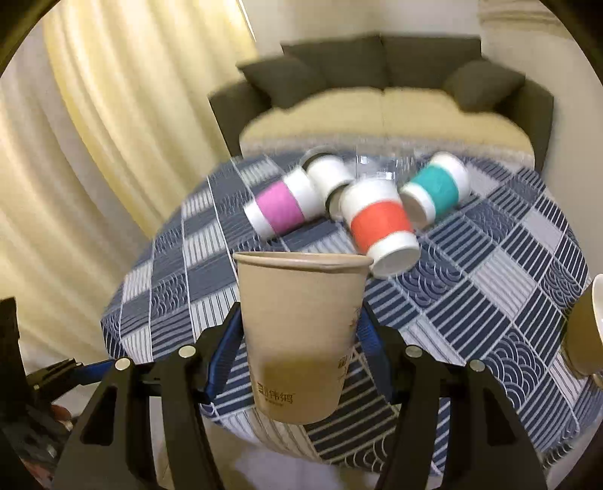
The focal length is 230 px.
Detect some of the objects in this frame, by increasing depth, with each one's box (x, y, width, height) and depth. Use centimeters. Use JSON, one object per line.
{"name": "white red paper cup", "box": [341, 178, 80, 100], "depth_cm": 22.2}
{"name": "white teal paper cup", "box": [400, 152, 70, 76], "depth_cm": 23.1}
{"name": "clear plastic container", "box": [353, 151, 65, 38], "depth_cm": 26.7}
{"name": "white red paper cup", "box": [244, 167, 81, 73], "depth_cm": 28.1}
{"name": "white red paper cup", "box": [302, 149, 52, 71], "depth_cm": 28.9}
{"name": "dark gray cushion", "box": [208, 80, 63, 76], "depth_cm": 78.9}
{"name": "dark gray cushion", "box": [237, 54, 91, 55], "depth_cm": 81.5}
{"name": "dark gray cushion", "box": [282, 35, 106, 54], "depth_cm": 84.0}

